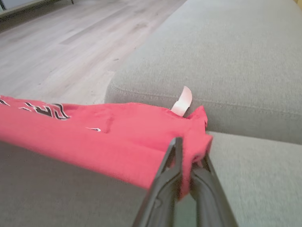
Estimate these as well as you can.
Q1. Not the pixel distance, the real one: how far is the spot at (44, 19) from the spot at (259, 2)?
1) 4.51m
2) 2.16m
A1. 2

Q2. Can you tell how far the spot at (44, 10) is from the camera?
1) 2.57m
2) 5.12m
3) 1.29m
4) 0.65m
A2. 1

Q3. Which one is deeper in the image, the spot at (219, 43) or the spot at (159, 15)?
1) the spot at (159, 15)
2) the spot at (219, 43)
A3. 1

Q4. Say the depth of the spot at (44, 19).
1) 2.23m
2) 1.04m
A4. 1

